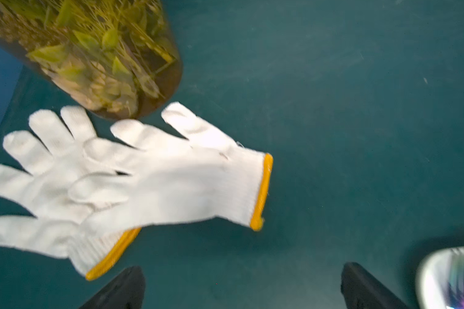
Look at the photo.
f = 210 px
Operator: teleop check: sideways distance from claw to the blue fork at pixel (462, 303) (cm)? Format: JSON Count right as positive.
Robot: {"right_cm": 18}
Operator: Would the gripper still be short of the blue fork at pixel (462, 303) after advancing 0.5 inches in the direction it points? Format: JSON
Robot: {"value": true}
